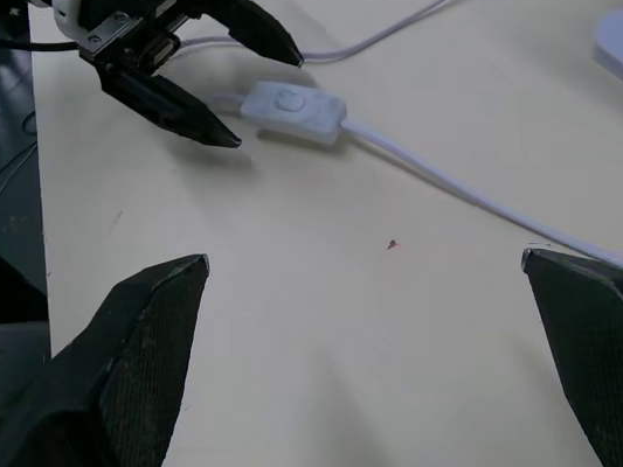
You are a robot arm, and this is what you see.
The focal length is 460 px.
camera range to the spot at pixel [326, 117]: 10 inches.
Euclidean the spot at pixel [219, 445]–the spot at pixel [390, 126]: 7 inches.
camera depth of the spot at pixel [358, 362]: 7 inches.
